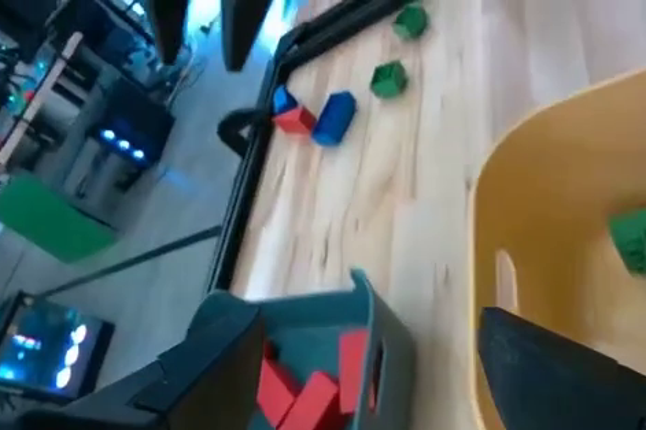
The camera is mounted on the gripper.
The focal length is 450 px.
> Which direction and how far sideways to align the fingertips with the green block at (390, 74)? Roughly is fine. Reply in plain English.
The lateral offset of the green block at (390, 74) from the gripper fingertips is 2 in right.
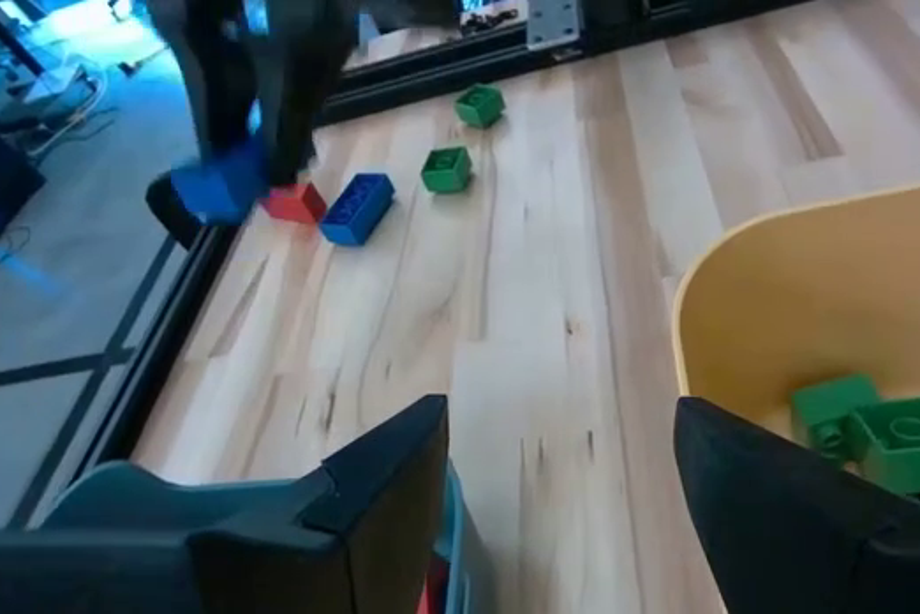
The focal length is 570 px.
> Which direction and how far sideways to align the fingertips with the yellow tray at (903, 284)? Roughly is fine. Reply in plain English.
The lateral offset of the yellow tray at (903, 284) from the gripper fingertips is 6 in right.
